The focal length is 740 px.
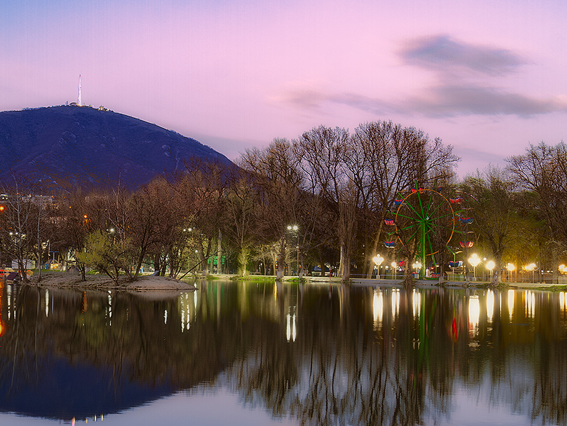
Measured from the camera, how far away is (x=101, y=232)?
60.3 metres

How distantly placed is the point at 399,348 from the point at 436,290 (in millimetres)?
47185

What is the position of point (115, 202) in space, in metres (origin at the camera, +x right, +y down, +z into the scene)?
(-16.16, -1.06, 70.00)

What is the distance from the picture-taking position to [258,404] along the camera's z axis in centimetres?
1628

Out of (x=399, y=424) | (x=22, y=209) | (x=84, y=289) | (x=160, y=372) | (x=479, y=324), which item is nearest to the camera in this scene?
(x=399, y=424)

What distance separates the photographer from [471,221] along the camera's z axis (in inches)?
2974

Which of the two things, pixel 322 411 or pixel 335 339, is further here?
pixel 335 339

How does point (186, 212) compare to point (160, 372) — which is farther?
point (186, 212)

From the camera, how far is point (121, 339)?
2571cm

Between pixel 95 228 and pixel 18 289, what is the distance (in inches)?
486

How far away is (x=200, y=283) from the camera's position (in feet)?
247

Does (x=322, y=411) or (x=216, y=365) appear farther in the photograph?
(x=216, y=365)

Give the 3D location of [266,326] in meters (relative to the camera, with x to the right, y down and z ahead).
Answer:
(-0.73, 4.88, 31.60)

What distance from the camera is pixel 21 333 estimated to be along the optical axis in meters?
27.0

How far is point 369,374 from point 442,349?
5.97m

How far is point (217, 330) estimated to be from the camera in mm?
29135

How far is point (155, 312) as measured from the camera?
3685 centimetres

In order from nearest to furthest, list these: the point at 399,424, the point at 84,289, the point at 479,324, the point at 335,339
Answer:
the point at 399,424 → the point at 335,339 → the point at 479,324 → the point at 84,289

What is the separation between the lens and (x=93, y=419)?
14550mm

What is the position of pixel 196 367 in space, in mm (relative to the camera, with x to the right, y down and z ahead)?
(-2480, 4406, 20876)

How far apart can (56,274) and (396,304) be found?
123ft

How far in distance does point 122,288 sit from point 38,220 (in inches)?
572

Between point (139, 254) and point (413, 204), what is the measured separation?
32.4 meters
